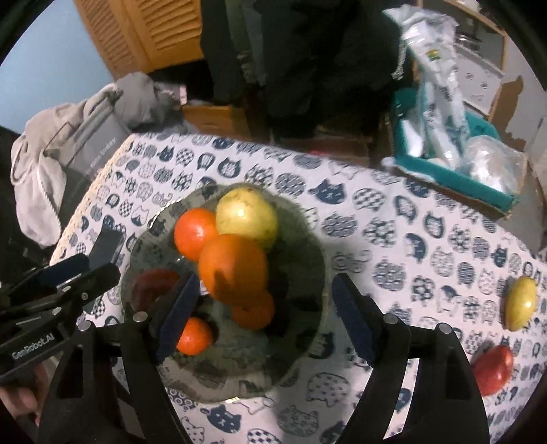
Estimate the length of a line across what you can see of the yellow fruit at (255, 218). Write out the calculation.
Real size ≈ 6.3 cm
Opposite edges: (217, 204), (277, 226)
Apparent size = √((277 - 217)² + (226 - 204)²) = 64 px
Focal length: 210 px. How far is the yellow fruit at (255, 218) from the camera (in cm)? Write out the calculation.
Distance from the camera = focal length · real size / apparent size = 210 · 6.3 / 64 = 20.7 cm
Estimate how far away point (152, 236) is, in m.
0.301
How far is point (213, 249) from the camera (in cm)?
16.1
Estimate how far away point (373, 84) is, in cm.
34.6
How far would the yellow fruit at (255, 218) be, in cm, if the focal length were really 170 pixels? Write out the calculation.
Distance from the camera = focal length · real size / apparent size = 170 · 6.3 / 64 = 16.7 cm
